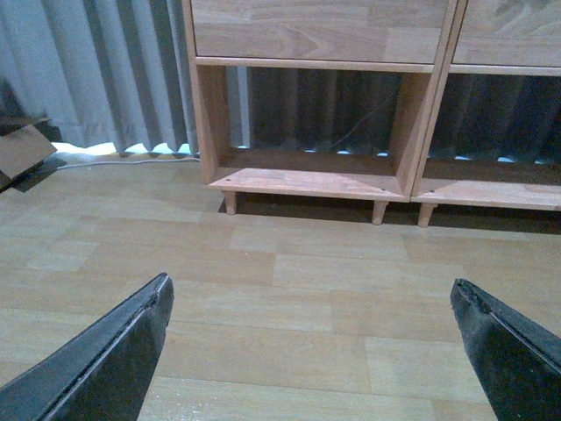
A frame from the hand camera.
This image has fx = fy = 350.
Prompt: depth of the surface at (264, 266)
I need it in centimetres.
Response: 89.9

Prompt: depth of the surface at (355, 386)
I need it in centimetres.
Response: 63.5

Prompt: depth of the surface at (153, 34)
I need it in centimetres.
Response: 107.3

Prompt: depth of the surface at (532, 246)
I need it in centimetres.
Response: 98.3

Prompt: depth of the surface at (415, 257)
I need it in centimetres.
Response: 94.2

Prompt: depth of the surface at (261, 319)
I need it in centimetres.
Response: 75.5

